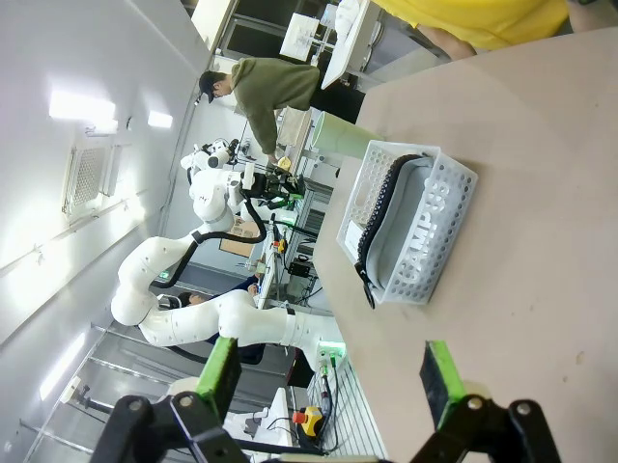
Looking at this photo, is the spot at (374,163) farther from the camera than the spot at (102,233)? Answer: No
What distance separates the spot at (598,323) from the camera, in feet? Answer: The spot at (598,323) sits about 0.7 feet away.
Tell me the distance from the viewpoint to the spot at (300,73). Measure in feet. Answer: 5.7 feet.
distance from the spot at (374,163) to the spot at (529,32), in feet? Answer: They're about 1.3 feet apart.
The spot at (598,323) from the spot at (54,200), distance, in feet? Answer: I get 9.0 feet.
